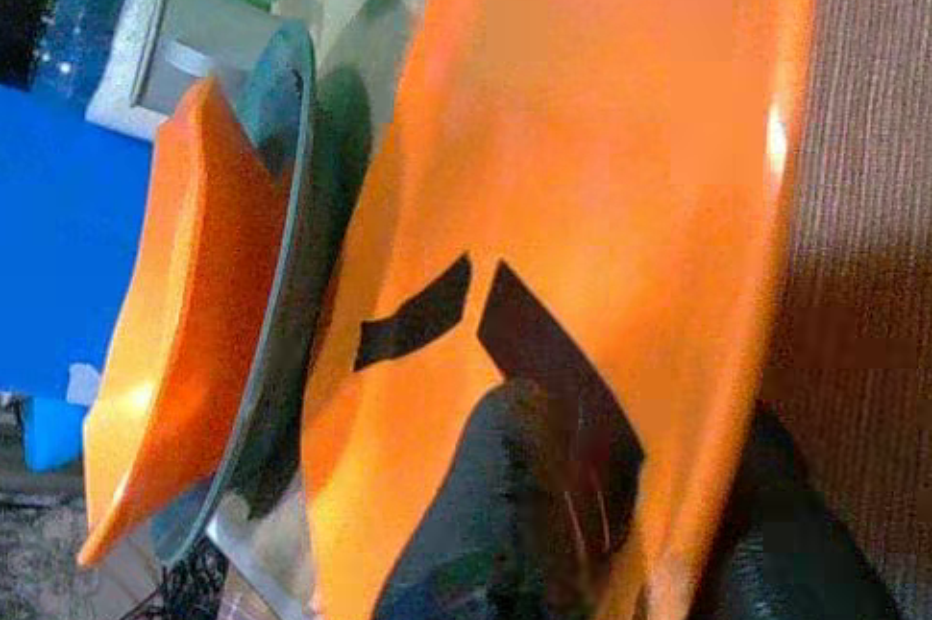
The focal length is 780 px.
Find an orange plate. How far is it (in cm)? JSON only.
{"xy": [187, 329], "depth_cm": 22.9}
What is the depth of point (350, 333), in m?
0.237
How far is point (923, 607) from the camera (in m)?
0.094
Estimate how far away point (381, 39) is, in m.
0.323
